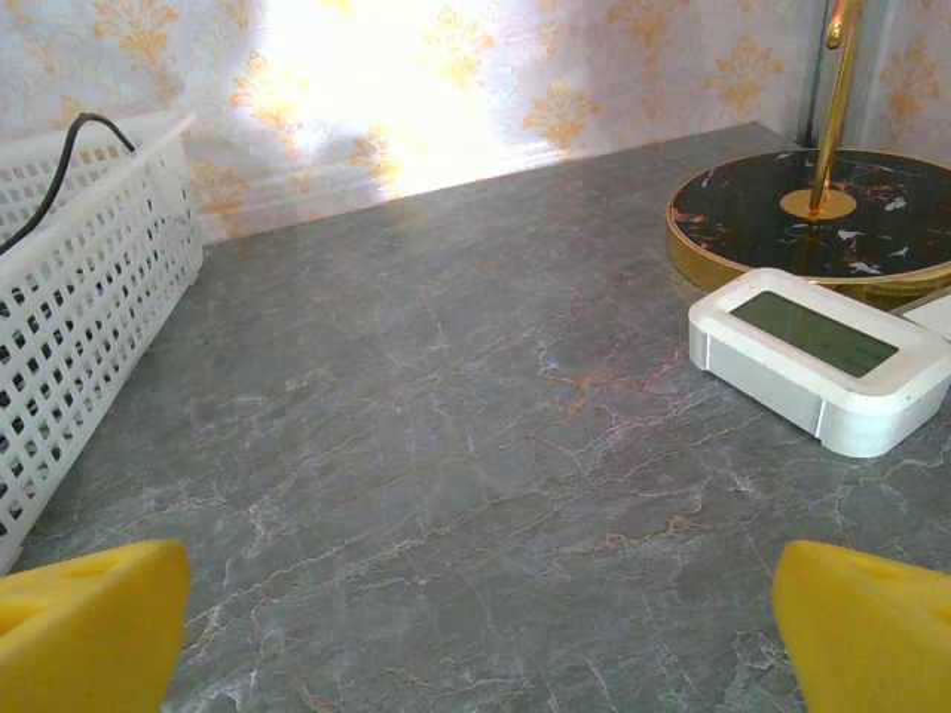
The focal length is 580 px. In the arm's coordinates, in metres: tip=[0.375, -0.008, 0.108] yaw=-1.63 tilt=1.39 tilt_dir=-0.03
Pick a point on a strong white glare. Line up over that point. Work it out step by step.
Strong white glare: at (349, 89)
Going straight down, the gripper lands: below the picture
Error right in the picture ≈ -0.099 m
Error up in the picture ≈ 0.413 m
Picture right, in the arm's axes = (cos(yaw), sin(yaw)) = (cos(-1.63), sin(-1.63)) = (-0.059, -0.998)
Picture up, in the arm's axes = (-sin(yaw), cos(yaw)) = (0.998, -0.059)
Move = error right × picture right + error up × picture up = -0.099 × (-0.059, -0.998) + 0.413 × (0.998, -0.059) = (0.418, 0.074) m
New position = tip + move = (0.375, -0.008) + (0.418, 0.074) = (0.793, 0.066) m
Length of the move = √(0.418² + 0.074²) = 0.424 m
Lined up to begin with (within 0.02 m)? 0.424 ≥ 0.02, so no
